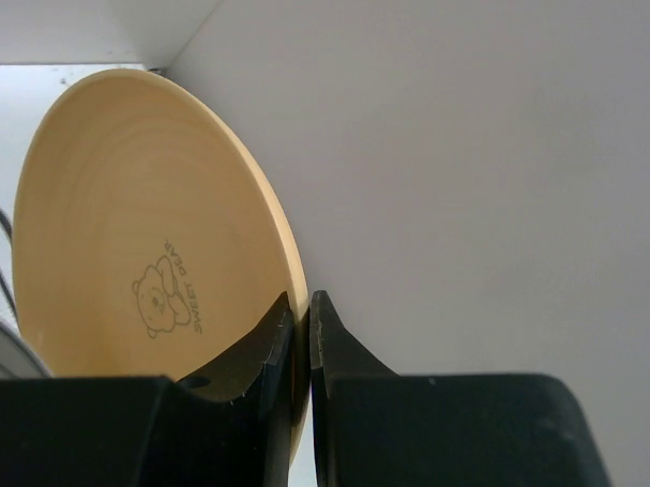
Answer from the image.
The distance from the camera to the yellow-orange plate seen at [136, 230] is 19.8 cm.
The estimated depth of the spot at [316, 126] from the camera is 49.1 cm.
Of the spot at [254, 17] and the spot at [129, 241], the camera is closer to the spot at [129, 241].
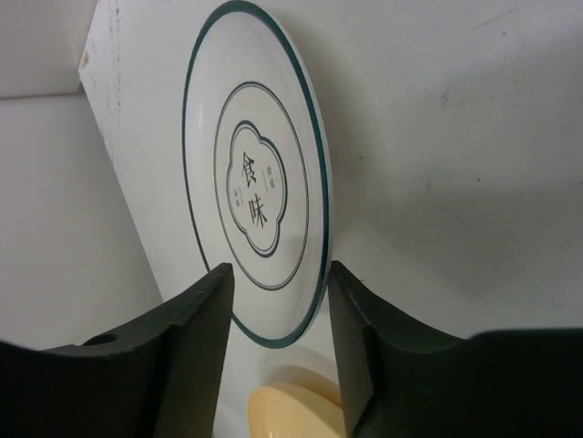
The distance from the camera to the spot at [367, 357] is 6.9 cm.
The estimated depth of the spot at [107, 392] from the camera is 5.2 cm.
Of the spot at [214, 40] and the yellow-orange plate seen at [291, 415], the camera is closer to the spot at [214, 40].
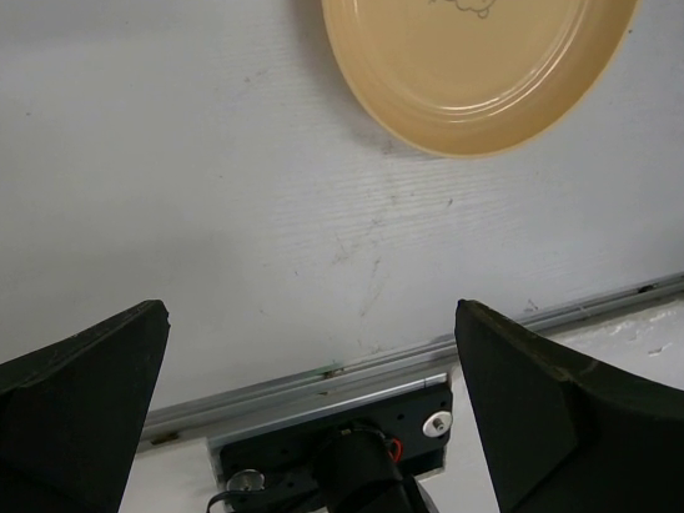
The distance from the camera to the yellow-orange plate seen at [479, 39] is 29.1 cm.
The estimated depth of the spot at [60, 145] from the camera is 24.4 cm.
Of the spot at [637, 300] and the spot at [396, 511], the camera is closer to the spot at [396, 511].
